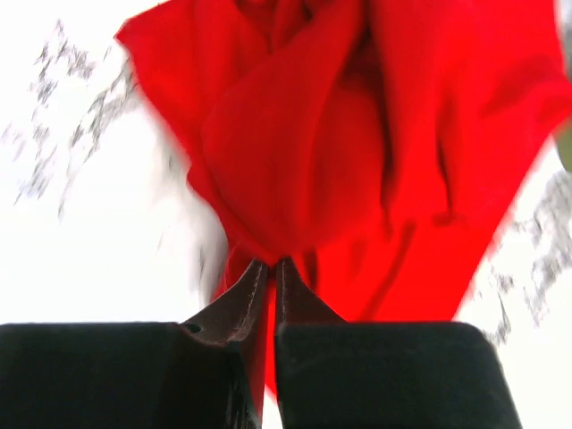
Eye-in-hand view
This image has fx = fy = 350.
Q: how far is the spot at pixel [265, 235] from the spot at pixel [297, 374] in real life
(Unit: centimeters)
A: 10.2 centimeters
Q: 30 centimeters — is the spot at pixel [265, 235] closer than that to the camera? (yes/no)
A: yes
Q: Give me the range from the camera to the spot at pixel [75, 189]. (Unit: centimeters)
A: 15.8 centimeters
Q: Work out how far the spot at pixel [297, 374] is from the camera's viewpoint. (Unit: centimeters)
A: 3.1 centimeters
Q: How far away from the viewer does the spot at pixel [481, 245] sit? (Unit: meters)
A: 0.218 meters
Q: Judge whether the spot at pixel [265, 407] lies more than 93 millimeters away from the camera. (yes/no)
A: yes
